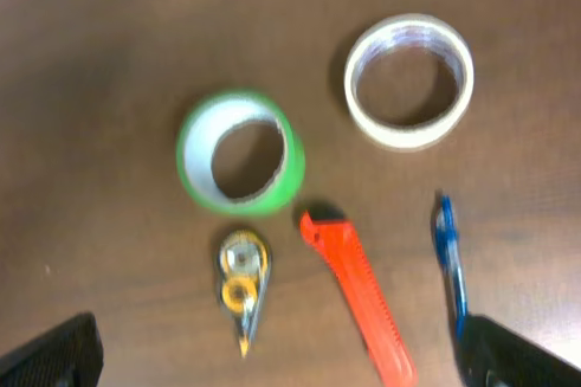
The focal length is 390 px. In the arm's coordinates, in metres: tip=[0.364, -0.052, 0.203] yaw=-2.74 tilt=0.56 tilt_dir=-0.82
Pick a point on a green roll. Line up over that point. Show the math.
Green roll: at (234, 109)
Spot straight below the gripper: (340, 262)
Gap right in the image ≈ -0.080 m
Gap up in the image ≈ 0.119 m
Image right, in the arm's axes = (cos(yaw), sin(yaw)) = (cos(-2.74), sin(-2.74)) = (-0.920, -0.391)
Image up, in the arm's axes = (-sin(yaw), cos(yaw)) = (0.391, -0.920)
Move = gap right * image right + gap up * image up = -0.080 * (-0.920, -0.391) + 0.119 * (0.391, -0.920) = (0.120, -0.078) m
Target = tip + move = (0.364, -0.052) + (0.120, -0.078) = (0.484, -0.130) m
Length of the move = sqrt(0.120^2 + (-0.078)^2) = 0.143 m
Lined up before moving (within 0.02 m)? 0.143 >= 0.02, so no
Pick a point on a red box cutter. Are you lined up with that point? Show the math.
Red box cutter: at (327, 230)
Spot straight below the gripper: (340, 262)
Gap right in the image ≈ -0.010 m
Gap up in the image ≈ 0.024 m
Image right, in the arm's axes = (cos(yaw), sin(yaw)) = (cos(-2.74), sin(-2.74)) = (-0.920, -0.391)
Image up, in the arm's axes = (-sin(yaw), cos(yaw)) = (0.391, -0.920)
Move = gap right * image right + gap up * image up = -0.010 * (-0.920, -0.391) + 0.024 * (0.391, -0.920) = (0.019, -0.018) m
Target = tip + move = (0.364, -0.052) + (0.019, -0.018) = (0.383, -0.070) m
Length of the move = sqrt(0.019^2 + (-0.018)^2) = 0.026 m
Lined up (within 0.02 m)? 0.026 >= 0.02, so no
